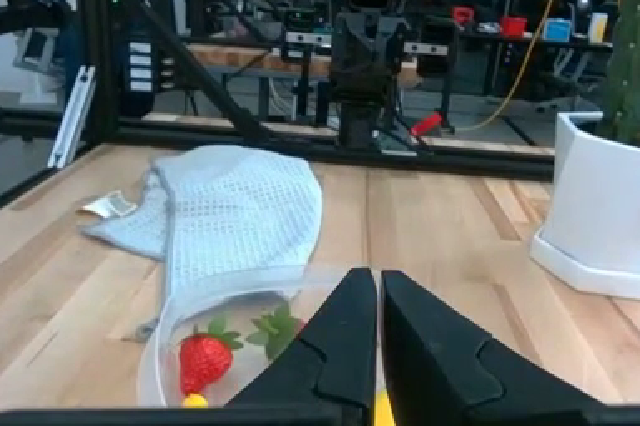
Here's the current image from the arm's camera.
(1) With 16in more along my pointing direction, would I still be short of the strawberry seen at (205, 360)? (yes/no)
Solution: no
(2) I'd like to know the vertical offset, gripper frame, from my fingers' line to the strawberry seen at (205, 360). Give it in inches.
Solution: down 5.6in
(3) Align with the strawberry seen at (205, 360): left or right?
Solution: left
